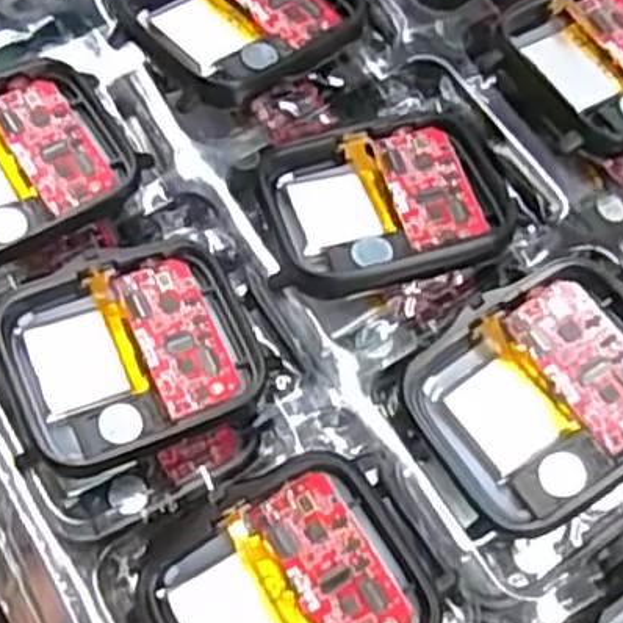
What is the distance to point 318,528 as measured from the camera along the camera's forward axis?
0.155 meters

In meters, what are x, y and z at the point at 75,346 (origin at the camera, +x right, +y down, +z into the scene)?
(-0.043, 0.006, 0.169)

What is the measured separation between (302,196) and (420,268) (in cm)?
2.9

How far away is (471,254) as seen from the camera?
0.547 feet

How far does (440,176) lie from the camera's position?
0.179 metres

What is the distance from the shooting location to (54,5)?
0.192m

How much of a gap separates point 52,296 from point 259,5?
74mm

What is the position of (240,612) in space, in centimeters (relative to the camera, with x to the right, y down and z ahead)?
(-1.2, 5.0, 15.5)

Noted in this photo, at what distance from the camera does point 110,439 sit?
0.520 feet

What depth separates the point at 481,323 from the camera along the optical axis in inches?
6.58

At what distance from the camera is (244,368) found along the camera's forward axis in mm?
172

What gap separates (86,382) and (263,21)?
0.270 feet

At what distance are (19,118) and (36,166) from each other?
0.46 inches

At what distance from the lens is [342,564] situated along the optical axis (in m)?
0.153

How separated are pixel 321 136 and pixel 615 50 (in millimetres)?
63

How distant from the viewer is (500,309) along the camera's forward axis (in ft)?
0.547

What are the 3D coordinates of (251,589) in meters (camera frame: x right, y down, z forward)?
(-0.010, 0.047, 0.156)
